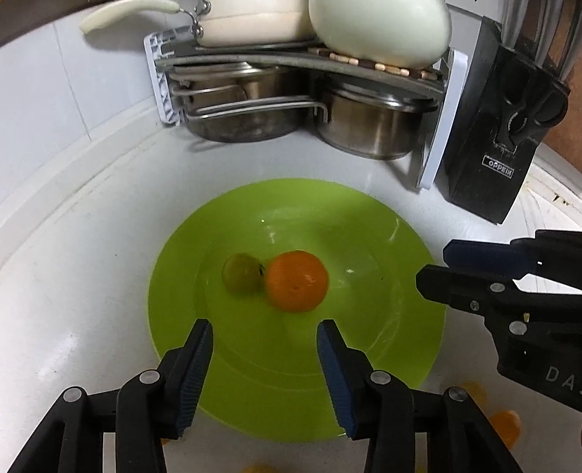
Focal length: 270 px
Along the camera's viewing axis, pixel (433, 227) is 25.7 cm out.
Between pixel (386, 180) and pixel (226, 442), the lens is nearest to pixel (226, 442).
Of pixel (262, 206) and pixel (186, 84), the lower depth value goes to pixel (262, 206).
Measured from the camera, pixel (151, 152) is 34.7 cm away.
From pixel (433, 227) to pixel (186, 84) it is 33.6 cm.
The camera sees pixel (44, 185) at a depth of 23.9 cm.
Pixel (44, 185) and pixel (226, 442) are 35.9 cm apart.
